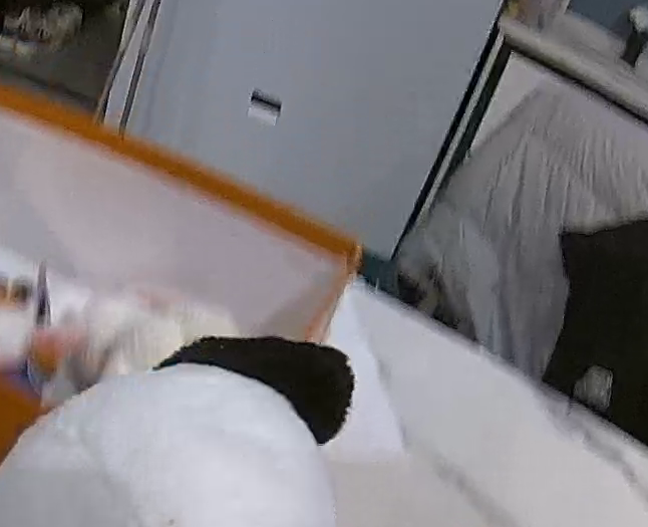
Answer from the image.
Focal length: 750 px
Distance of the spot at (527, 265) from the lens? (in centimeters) About 90.8 cm.
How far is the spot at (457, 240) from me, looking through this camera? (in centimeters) About 95.4 cm.
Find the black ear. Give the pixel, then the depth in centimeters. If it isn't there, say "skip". (309, 385), 14.8 cm
